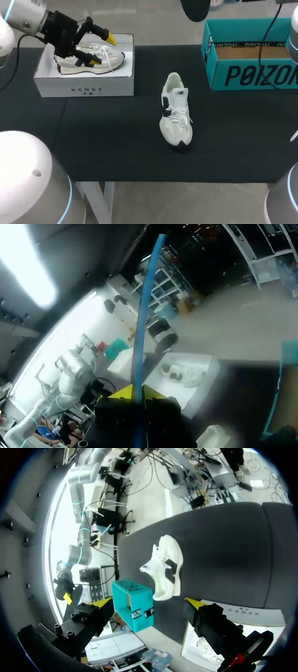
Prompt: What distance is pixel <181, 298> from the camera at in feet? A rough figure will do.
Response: 11 ft

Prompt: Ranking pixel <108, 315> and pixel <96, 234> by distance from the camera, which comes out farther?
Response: Pixel <108, 315>

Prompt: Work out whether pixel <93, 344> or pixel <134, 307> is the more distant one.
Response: Pixel <134, 307>

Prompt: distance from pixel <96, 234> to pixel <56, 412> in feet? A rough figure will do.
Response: 12 ft

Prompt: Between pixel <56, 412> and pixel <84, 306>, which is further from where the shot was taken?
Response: Pixel <84, 306>

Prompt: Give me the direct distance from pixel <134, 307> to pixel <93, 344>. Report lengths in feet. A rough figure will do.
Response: 12 ft

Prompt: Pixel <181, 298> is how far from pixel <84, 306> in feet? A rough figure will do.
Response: 11 ft

